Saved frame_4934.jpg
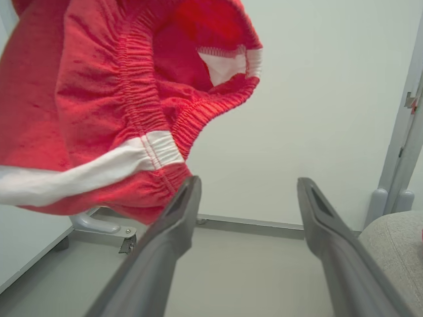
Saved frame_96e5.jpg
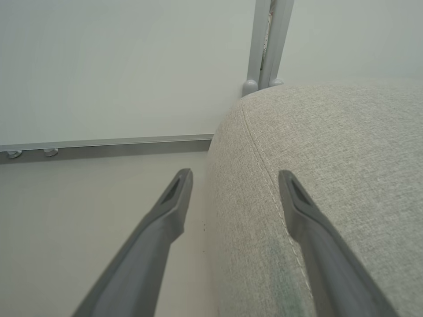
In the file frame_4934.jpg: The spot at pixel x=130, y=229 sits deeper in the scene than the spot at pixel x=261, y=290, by 16.8 centimeters.
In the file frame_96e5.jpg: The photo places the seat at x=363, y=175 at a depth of 13.6 centimeters.
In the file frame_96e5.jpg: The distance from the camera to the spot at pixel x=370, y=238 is 10.9 centimeters.
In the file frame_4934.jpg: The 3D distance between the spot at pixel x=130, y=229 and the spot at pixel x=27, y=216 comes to 25.6 centimeters.
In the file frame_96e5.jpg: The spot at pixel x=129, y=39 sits 42.6 centimeters from the camera.
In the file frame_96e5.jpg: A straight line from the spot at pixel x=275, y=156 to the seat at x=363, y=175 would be 6.2 centimeters long.
